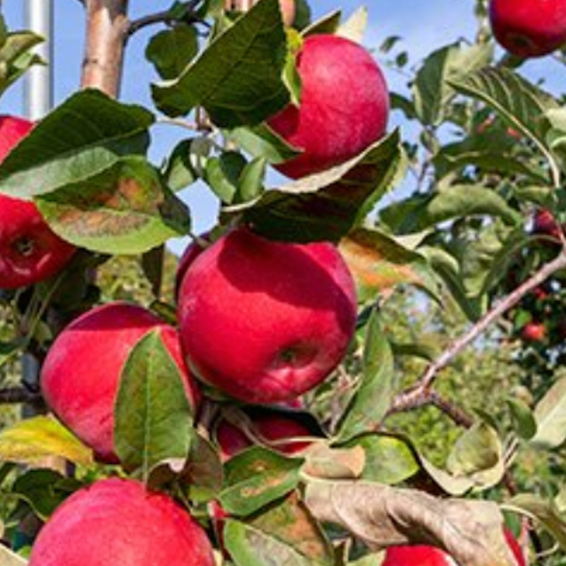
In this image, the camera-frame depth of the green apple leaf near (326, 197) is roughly 0.860 metres.
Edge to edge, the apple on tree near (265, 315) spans 0.078 metres.
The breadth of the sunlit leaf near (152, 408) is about 0.032 metres.
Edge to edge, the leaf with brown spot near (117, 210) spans 0.040 metres.
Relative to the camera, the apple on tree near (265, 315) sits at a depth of 0.877 metres.
